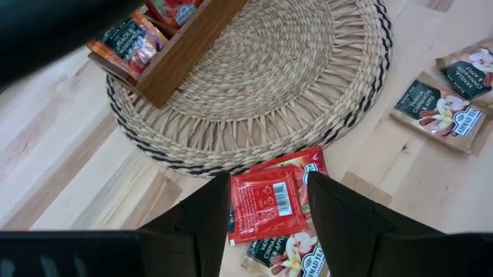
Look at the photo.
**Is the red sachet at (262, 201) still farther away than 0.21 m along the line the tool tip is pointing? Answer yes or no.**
No

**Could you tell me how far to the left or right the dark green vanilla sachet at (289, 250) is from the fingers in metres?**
0.028 m to the right

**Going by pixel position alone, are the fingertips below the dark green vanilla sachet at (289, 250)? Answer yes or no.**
No

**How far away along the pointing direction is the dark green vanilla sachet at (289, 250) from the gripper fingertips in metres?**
Approx. 0.084 m

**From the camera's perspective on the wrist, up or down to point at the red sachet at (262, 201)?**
Down

